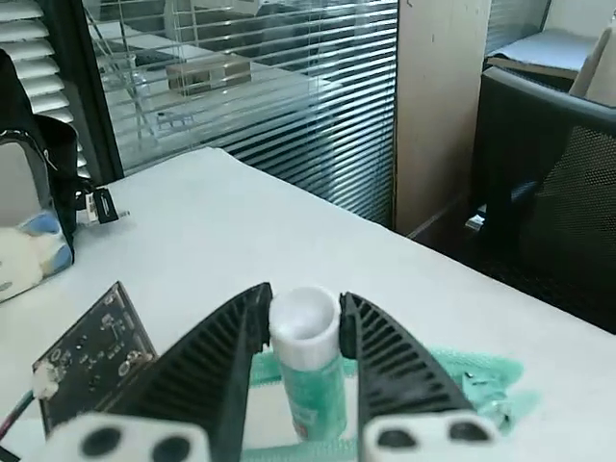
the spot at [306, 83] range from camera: 0.925 metres.
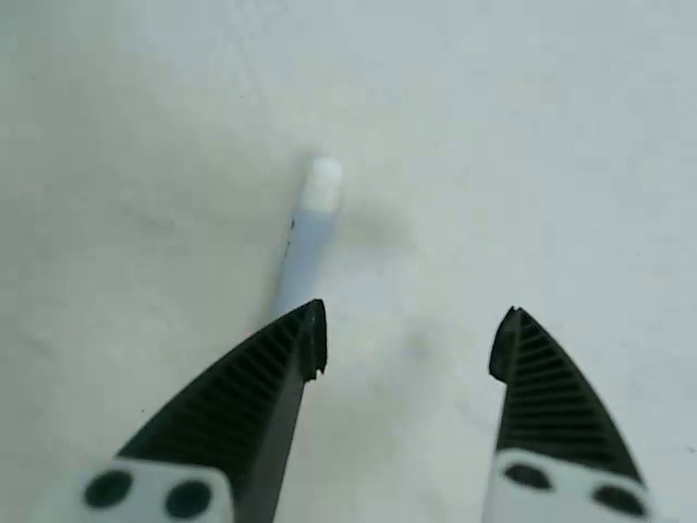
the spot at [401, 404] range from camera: 0.187 metres.
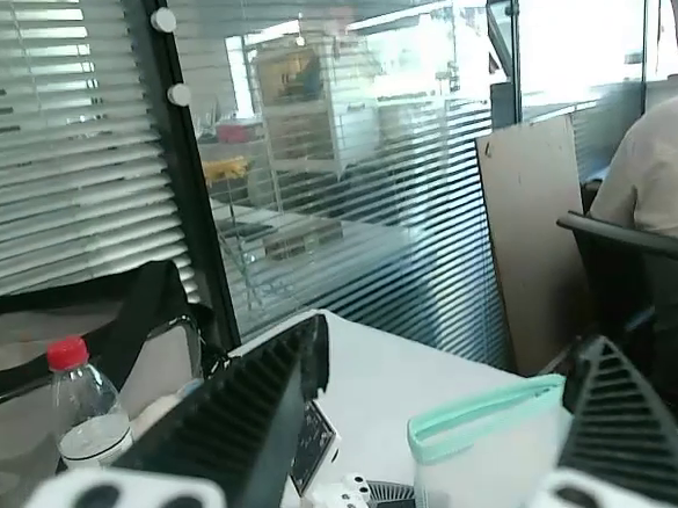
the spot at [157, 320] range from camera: 0.606 metres.
